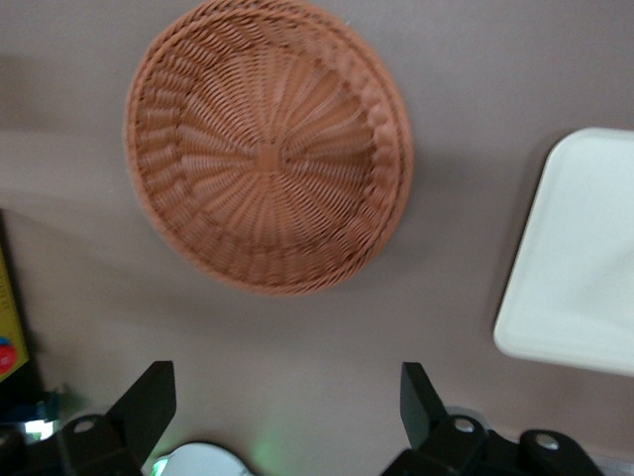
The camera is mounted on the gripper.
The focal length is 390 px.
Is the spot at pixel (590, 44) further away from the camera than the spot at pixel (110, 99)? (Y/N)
N

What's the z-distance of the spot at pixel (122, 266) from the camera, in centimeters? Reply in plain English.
It's about 52.5 centimetres away.

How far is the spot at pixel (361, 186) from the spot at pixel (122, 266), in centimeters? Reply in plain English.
Straight line: 34.8 centimetres.

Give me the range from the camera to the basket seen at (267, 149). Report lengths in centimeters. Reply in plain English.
Maybe 41.3 centimetres.

